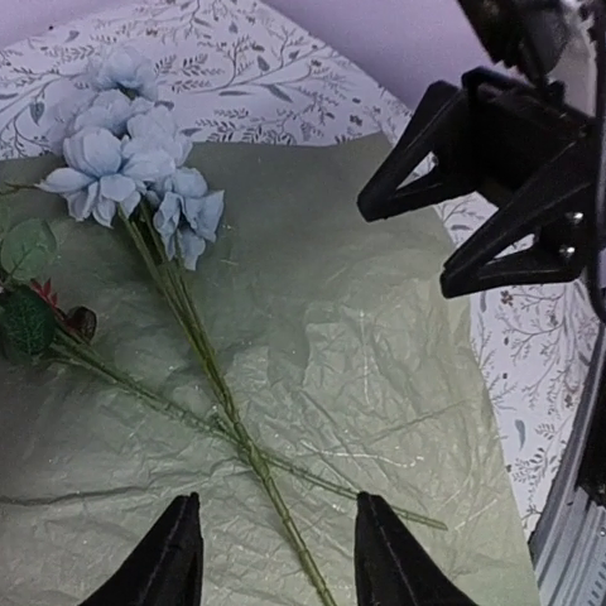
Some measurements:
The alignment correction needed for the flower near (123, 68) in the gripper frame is 122 millimeters left and 124 millimeters up.
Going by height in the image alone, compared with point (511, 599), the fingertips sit higher.
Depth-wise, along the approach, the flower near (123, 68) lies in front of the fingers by 274 millimeters.
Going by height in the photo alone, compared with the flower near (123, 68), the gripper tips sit lower.
